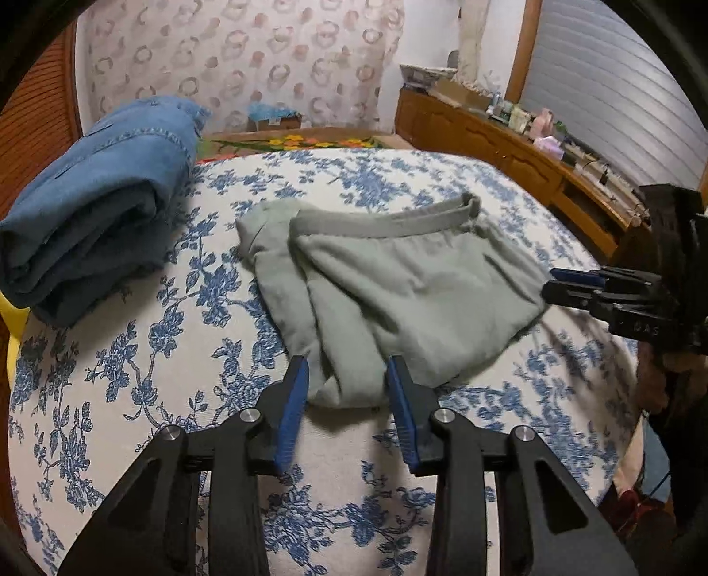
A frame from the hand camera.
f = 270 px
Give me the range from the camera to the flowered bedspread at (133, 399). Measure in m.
0.11

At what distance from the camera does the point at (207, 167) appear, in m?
0.27

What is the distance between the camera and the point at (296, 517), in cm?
9

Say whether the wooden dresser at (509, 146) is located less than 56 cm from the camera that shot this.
no

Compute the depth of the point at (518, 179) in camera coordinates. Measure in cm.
111

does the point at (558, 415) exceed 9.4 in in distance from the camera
no

